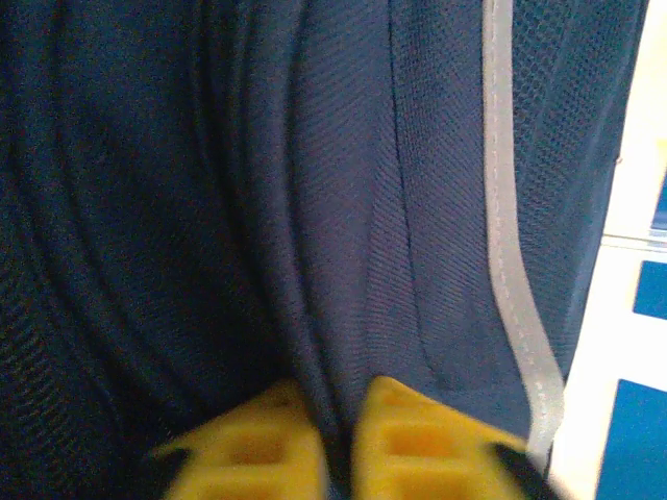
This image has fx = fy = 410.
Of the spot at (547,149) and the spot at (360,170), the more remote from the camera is the spot at (547,149).
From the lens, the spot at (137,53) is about 7.1 centimeters away.
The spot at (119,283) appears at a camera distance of 8.0 centimeters.
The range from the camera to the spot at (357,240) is 7.1 centimeters.
